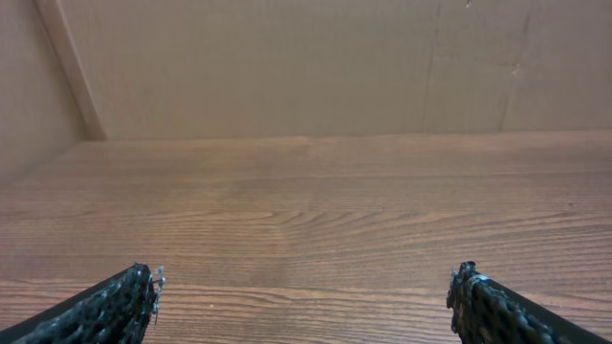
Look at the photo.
Prompt: Figure out whether point (481,230) or point (426,194) is nearer the camera. Answer in a sentence.
Response: Of point (481,230) and point (426,194), the one nearer the lens is point (481,230).

Prompt: how far is it point (276,51) to point (393,259)
Answer in centimetres. Answer in a sentence.
Response: The actual distance between point (276,51) and point (393,259) is close to 40.9 centimeters.

Prompt: Guess how far point (276,51) is from the lens. Answer in centimetres. Answer in a sentence.
Response: As far as I can tell, point (276,51) is 55.2 centimeters from the camera.

Prompt: So is point (393,259) further from the camera than 20 centimeters, would you say?
Response: yes

Prompt: how much farther is point (227,64) compared to point (404,208)
Answer in centimetres. Answer in a sentence.
Response: With point (404,208) set to zero depth, point (227,64) sits at 17.4 centimeters.

